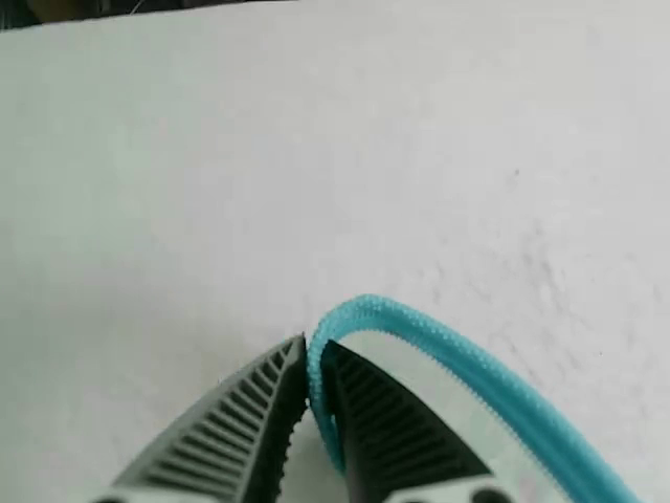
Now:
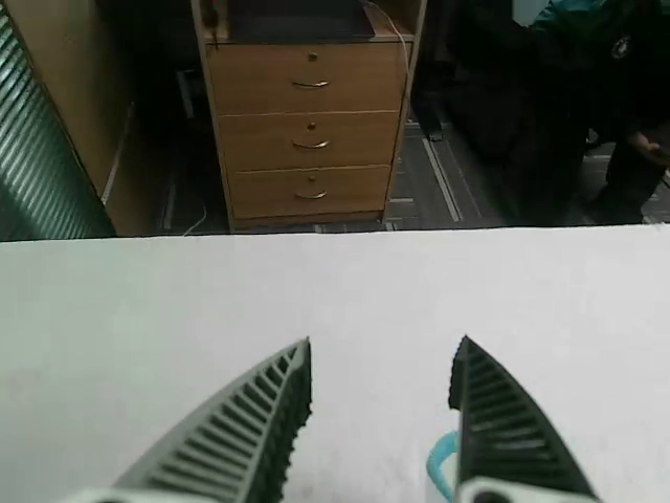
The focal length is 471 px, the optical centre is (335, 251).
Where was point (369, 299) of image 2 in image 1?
[345, 120]
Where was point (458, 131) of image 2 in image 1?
out of view
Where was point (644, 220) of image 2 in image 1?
out of view
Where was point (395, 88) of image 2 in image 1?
out of view
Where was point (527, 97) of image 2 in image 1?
out of view
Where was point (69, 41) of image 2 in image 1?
out of view
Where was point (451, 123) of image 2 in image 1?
out of view
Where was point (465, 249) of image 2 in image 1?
[472, 36]
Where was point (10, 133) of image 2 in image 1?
out of view
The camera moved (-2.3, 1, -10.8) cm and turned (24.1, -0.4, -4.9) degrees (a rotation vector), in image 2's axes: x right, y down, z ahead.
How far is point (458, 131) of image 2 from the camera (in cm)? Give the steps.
Match in image 1: out of view, so can't triangulate
Estimated depth ~ 202.1 cm
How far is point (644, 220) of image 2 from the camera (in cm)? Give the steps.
Match in image 1: out of view, so can't triangulate
Estimated depth ~ 162.6 cm
